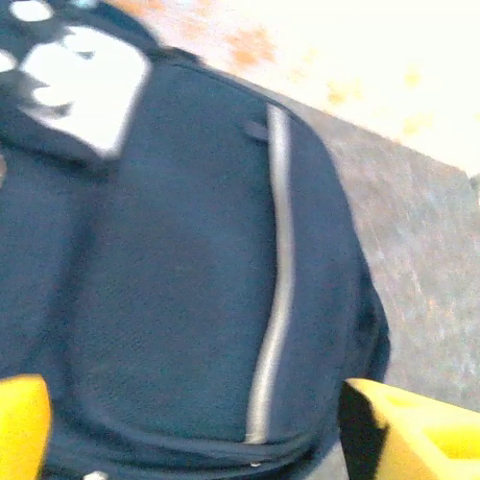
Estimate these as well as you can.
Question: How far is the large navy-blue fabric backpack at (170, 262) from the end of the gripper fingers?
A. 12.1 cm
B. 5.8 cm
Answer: A

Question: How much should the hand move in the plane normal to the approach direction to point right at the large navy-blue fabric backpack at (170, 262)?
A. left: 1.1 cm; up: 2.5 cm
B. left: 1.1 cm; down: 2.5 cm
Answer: B

